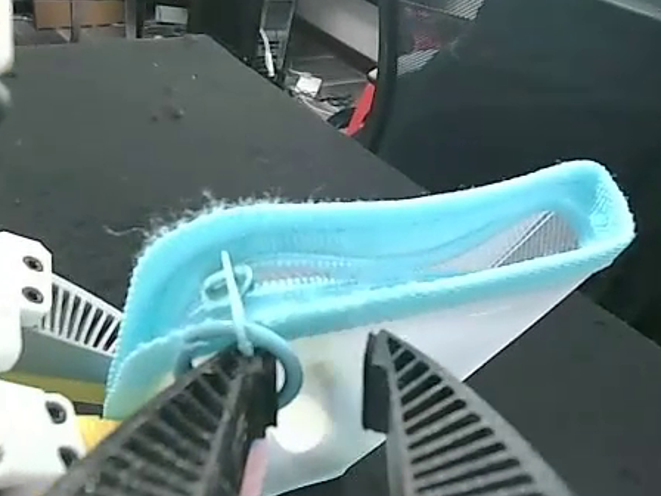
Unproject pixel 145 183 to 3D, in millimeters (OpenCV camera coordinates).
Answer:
(-129, -45, 463)

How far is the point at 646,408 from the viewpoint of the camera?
408 millimetres

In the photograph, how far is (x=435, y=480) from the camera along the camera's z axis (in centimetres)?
9.2

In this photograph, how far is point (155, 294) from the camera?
14.8 cm

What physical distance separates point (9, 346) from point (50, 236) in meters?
0.289

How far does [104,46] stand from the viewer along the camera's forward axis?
0.608 meters

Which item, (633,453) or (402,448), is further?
(633,453)

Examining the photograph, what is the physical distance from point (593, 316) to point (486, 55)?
1.151ft

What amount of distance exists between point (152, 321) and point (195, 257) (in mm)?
18

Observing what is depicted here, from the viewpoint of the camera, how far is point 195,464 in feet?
0.306

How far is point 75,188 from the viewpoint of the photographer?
442 millimetres

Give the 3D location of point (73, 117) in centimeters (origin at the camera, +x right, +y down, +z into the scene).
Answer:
(-19.6, -9.9, 50.7)

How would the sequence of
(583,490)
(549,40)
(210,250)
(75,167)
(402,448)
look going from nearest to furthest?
(402,448), (210,250), (583,490), (75,167), (549,40)

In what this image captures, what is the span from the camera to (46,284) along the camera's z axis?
16.1 centimetres

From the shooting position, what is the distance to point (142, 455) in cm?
9.4

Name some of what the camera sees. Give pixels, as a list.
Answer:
- pouch (481, 290)
- blue pull cord (291, 371)

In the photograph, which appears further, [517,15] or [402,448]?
[517,15]
